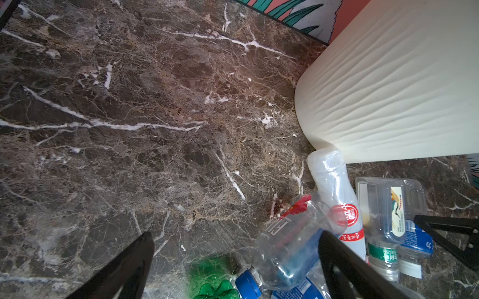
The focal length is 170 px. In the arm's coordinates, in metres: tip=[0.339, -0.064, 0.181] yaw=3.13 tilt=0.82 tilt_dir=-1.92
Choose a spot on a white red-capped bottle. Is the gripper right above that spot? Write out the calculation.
White red-capped bottle: pixel (334, 196)
Where the gripper would land: (196, 215)
Offset right in the picture ≈ 0.214 m
Offset up in the picture ≈ 0.025 m
Picture right, in the arm's axes = (cos(yaw), sin(yaw)) = (cos(3.13), sin(3.13)) = (-1.000, 0.012)
Picture up, in the arm's axes = (-sin(yaw), cos(yaw)) = (-0.012, -1.000)
Move = offset right · picture right + offset up · picture up = 0.214 · (-1.000, 0.012) + 0.025 · (-0.012, -1.000) = (-0.214, -0.022) m
Goal = tip + move = (0.339, -0.064) + (-0.214, -0.022) = (0.125, -0.086) m
Distance to move = √((-0.214)² + (-0.022)²) = 0.215 m
Lined up (within 0.02 m)? 0.215 ≥ 0.02, so no
